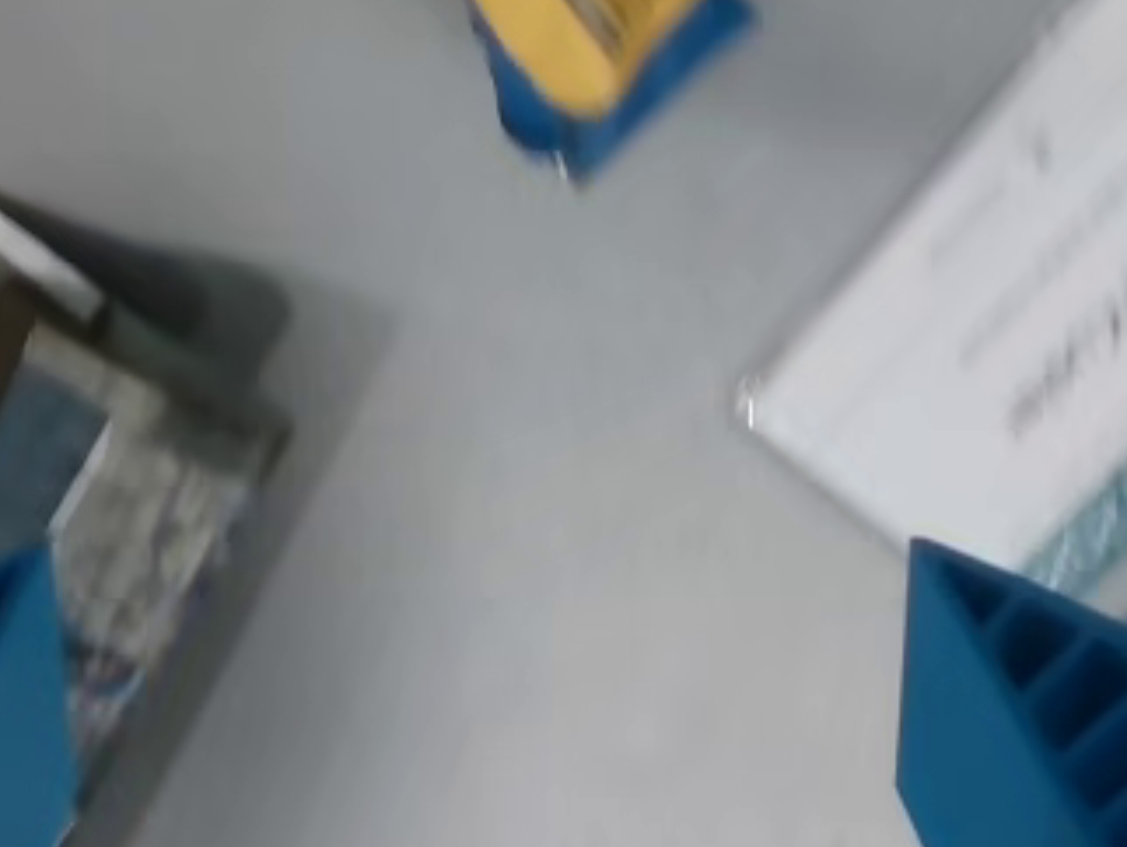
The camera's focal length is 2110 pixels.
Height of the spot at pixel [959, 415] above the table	0.0 inches
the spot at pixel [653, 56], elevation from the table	1.0 inches
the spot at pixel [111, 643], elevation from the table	1.3 inches
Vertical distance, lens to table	13.7 inches
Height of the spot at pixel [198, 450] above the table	1.1 inches
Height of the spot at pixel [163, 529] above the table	1.2 inches
